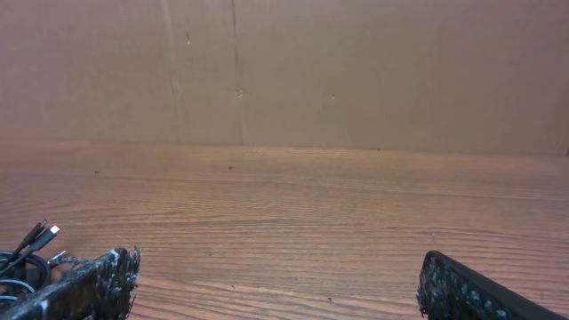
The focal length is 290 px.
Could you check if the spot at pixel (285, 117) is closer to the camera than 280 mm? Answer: no
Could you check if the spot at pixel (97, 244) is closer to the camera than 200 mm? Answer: no
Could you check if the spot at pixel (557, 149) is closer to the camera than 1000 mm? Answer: yes
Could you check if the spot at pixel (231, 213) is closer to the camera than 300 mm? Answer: no
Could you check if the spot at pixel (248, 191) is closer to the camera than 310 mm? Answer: no
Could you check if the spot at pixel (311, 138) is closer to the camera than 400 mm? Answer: no
